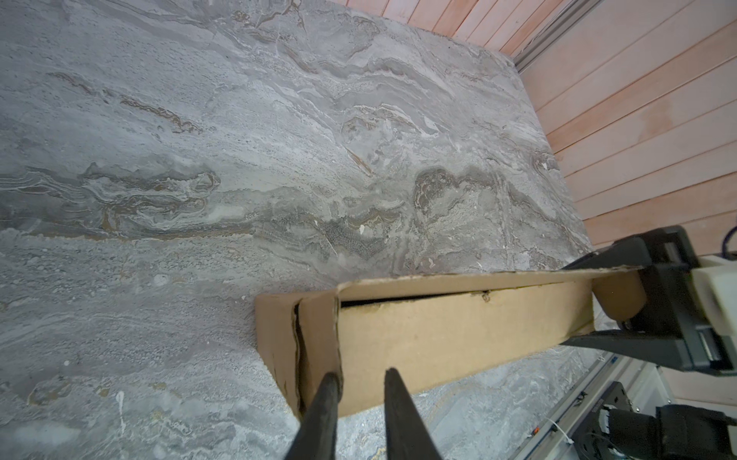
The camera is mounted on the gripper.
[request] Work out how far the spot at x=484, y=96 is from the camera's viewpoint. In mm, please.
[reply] approximately 586mm
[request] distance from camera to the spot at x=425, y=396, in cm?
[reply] approximately 31.7cm
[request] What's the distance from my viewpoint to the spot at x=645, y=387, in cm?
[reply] approximately 54.6cm
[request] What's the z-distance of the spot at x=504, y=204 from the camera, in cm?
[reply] approximately 50.6cm
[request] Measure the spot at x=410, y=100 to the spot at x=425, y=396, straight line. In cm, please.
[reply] approximately 43.5cm
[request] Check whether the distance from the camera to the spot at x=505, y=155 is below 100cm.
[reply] yes
